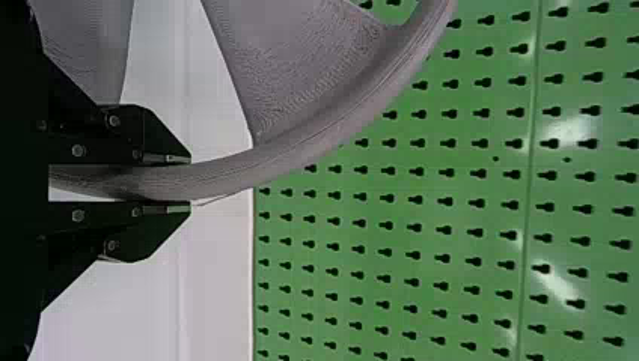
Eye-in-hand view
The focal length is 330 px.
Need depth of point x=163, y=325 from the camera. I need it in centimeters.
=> 46.1
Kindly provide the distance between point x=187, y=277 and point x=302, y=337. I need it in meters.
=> 0.283
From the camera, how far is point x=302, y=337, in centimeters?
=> 65.7
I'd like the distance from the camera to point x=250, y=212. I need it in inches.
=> 26.3
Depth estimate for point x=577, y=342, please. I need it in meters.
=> 0.502
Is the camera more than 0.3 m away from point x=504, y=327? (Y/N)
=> Y
